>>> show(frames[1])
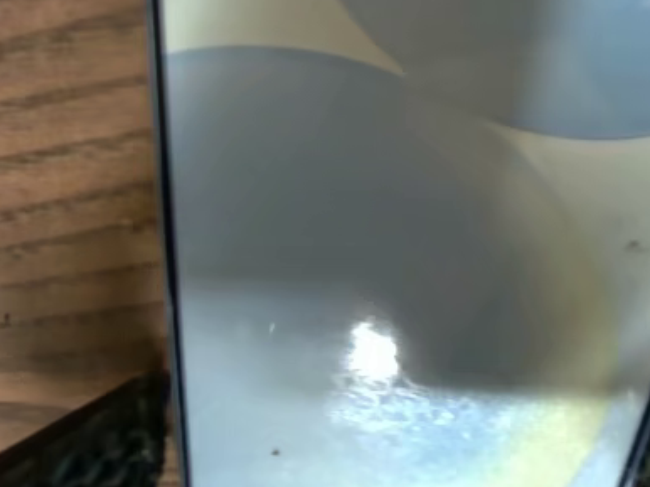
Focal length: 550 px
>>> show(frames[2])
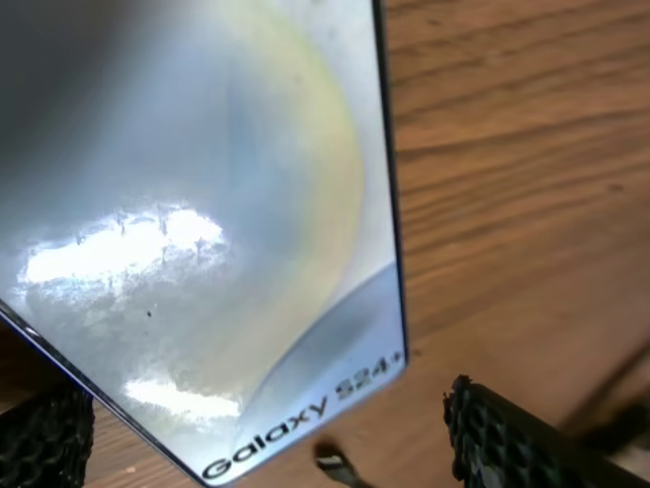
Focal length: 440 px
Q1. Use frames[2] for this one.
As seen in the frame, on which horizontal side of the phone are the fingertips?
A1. right

